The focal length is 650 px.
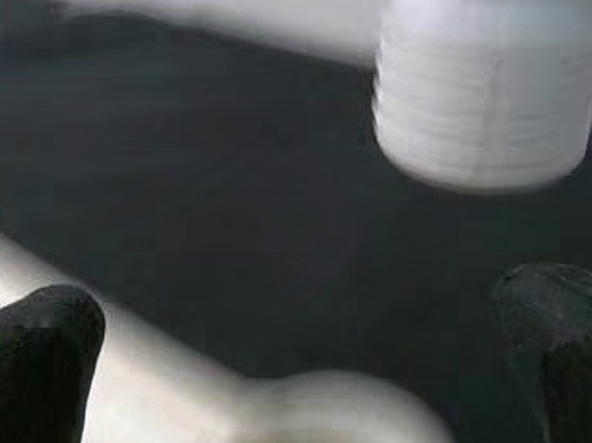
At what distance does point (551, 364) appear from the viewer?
8.5 cm

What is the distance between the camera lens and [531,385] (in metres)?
0.090

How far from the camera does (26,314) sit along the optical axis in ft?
0.266

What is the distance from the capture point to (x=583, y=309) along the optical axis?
0.269ft

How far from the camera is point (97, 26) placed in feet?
2.707

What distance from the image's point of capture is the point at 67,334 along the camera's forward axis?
8.6 centimetres
